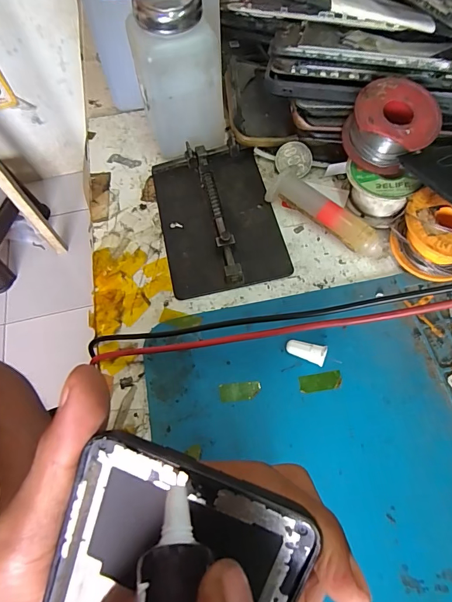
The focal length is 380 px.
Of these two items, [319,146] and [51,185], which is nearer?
[319,146]

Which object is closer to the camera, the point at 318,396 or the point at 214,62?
the point at 318,396

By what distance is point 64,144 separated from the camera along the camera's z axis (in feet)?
4.698

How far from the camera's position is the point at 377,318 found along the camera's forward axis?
17.6 centimetres

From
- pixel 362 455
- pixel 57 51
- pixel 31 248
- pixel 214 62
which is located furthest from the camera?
pixel 31 248

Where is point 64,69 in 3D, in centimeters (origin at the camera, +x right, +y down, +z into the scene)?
(-51.4, -73.8, 122.1)

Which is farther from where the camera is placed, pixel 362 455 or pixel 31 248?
pixel 31 248

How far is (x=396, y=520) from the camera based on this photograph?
0.188 metres

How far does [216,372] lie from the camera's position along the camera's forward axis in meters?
0.224

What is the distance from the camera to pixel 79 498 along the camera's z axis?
0.121 meters

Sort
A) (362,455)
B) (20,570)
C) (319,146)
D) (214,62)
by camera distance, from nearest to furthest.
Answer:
1. (20,570)
2. (362,455)
3. (214,62)
4. (319,146)

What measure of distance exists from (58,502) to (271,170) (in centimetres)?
25.5

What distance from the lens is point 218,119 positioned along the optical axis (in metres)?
0.279

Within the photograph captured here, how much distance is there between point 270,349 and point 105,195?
0.171m

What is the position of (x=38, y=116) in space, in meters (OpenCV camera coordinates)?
(-0.650, -0.640, 1.333)

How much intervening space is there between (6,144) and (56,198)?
0.257 meters

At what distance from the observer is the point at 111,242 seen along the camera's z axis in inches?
10.65

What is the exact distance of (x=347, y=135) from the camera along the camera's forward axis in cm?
25.5

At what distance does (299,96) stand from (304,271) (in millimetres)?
123

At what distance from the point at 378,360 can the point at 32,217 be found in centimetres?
124.3

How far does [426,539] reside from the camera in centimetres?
18.4

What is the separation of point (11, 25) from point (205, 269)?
4.256 feet

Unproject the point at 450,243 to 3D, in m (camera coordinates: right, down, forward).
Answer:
(0.129, -0.033, 0.220)
